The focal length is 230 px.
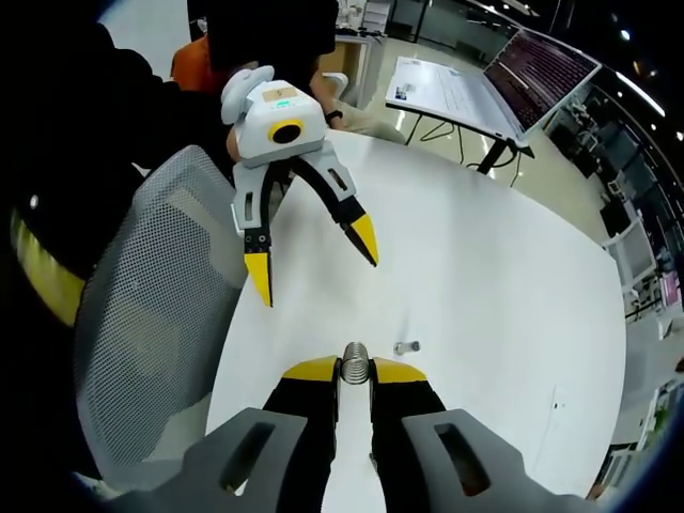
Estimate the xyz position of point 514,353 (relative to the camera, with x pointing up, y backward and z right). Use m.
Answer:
(-0.149, -0.273, 0.264)

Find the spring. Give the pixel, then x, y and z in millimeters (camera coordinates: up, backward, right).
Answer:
(355, 362), at (-56, -116, 3)

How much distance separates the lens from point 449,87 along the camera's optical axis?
1.095 ft

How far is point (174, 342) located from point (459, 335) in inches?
14.77

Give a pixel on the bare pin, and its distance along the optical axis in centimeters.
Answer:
(405, 346), 23.2 centimeters

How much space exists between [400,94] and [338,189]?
250 mm

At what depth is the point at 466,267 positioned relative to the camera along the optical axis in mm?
327

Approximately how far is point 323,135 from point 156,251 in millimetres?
211

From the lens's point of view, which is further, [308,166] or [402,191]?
[402,191]

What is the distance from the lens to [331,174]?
0.677ft

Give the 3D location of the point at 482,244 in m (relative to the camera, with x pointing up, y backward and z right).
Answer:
(0.030, -0.350, 0.232)

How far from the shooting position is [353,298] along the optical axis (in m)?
0.290

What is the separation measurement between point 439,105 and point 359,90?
75.25 inches

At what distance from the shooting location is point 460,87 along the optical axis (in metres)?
0.342

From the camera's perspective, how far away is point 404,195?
374mm

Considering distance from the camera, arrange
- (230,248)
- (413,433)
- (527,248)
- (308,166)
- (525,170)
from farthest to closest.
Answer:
(525,170) → (527,248) → (230,248) → (308,166) → (413,433)

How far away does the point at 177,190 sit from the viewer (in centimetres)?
18.6

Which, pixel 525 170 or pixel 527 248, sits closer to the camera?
pixel 527 248

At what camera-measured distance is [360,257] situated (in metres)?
0.317
